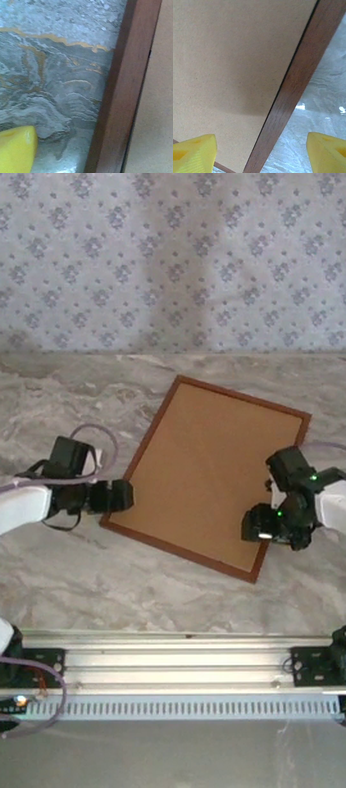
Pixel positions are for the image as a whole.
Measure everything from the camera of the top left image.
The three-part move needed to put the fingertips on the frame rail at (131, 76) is 0.8 centimeters right, 2.2 centimeters up and 2.3 centimeters forward.
